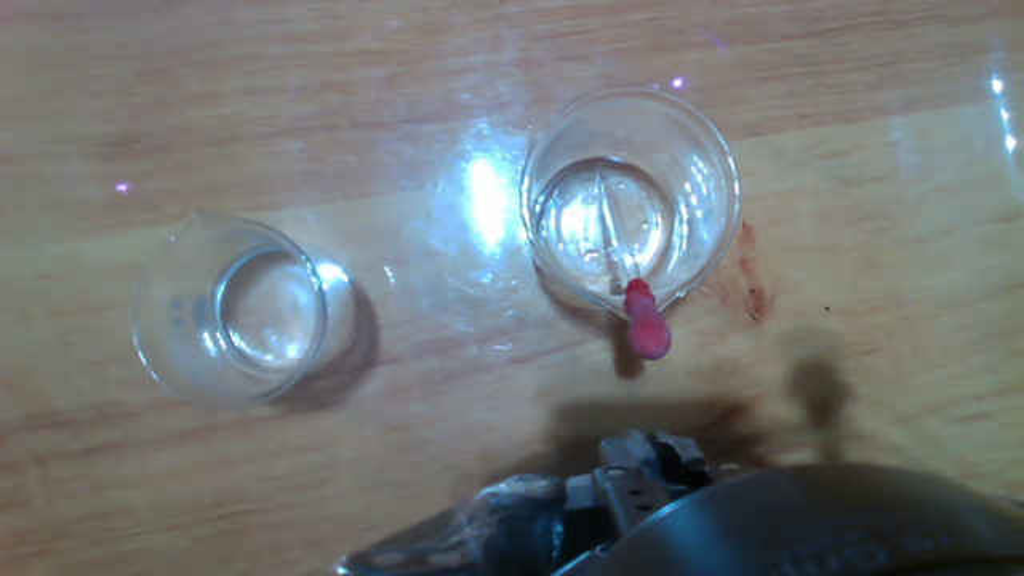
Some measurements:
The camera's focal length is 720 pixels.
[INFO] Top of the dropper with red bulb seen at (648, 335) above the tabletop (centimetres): 12.6
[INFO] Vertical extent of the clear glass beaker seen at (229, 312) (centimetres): 2.9
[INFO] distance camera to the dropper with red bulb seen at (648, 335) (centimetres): 23.8
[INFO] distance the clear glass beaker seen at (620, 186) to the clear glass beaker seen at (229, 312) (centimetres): 20.1
